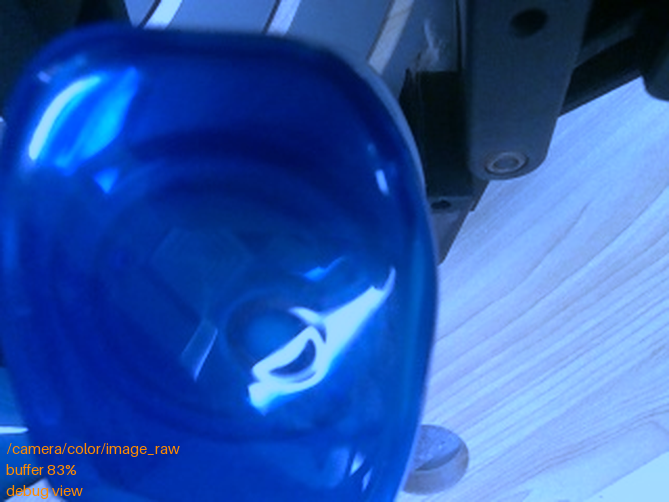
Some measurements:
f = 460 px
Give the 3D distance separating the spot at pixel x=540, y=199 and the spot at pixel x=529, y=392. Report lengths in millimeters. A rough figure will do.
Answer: 101
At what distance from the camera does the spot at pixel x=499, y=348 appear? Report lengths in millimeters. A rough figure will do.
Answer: 220
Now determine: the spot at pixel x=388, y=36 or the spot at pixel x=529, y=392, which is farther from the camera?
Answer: spot at pixel x=529, y=392
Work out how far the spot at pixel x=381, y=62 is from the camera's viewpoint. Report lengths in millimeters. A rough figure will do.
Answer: 179
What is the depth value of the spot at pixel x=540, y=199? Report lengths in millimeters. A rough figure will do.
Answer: 193
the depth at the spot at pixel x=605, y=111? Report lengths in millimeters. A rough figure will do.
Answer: 179
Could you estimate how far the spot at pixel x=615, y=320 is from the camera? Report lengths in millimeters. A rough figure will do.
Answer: 210
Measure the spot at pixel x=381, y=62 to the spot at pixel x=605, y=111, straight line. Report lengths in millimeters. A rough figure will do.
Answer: 94
